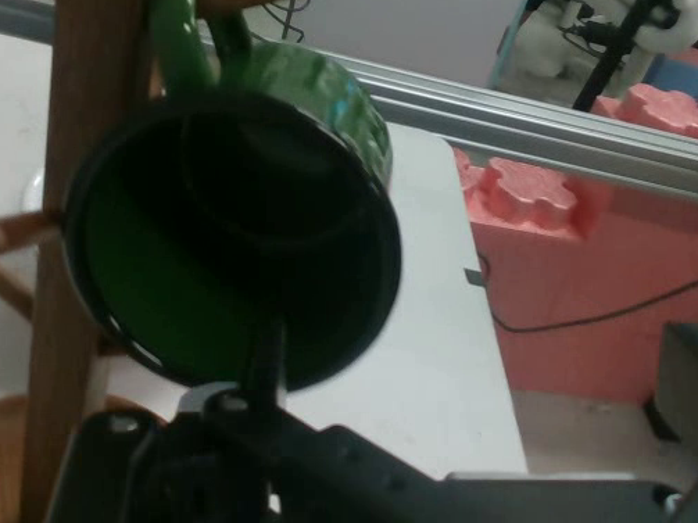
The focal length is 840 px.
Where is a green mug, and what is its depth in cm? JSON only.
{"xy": [229, 211], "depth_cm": 30.4}
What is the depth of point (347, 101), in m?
0.234
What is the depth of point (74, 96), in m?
0.241
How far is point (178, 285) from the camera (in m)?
0.277
